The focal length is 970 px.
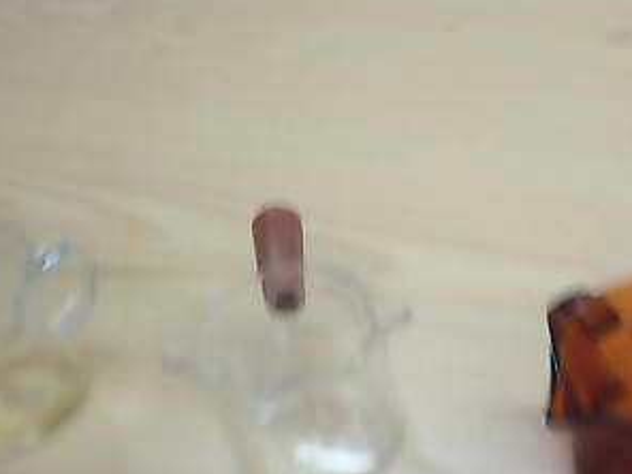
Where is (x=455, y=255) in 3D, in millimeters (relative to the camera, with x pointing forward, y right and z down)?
(392, 57, 7)

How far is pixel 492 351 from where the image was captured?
0.35m

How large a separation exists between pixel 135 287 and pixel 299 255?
99 millimetres

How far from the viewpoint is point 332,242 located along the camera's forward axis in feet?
1.36

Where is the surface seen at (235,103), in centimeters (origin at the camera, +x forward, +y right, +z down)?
(51.5, -4.1, -6.8)

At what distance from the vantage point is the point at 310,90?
1.672 ft

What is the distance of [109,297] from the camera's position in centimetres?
41.6

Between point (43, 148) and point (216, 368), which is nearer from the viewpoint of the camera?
point (216, 368)

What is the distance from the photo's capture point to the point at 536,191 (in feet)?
1.35

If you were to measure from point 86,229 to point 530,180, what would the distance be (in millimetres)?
202

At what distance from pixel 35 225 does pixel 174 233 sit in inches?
2.79

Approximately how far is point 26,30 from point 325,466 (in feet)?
1.32

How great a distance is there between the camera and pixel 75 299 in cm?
41.9

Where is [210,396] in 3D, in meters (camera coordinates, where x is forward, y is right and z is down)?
(0.361, -0.039, 0.059)

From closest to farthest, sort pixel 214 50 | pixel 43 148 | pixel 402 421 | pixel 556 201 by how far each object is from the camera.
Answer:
pixel 402 421, pixel 556 201, pixel 43 148, pixel 214 50

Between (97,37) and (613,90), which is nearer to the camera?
(613,90)

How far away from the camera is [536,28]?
51.2 cm

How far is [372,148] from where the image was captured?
46.1 centimetres

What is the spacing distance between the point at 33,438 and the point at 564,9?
1.132 ft

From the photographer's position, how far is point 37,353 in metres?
0.40

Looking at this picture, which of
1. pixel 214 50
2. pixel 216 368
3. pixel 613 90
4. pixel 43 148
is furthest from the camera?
pixel 214 50

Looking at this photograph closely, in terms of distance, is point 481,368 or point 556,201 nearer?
point 481,368

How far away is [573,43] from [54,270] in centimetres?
27.5
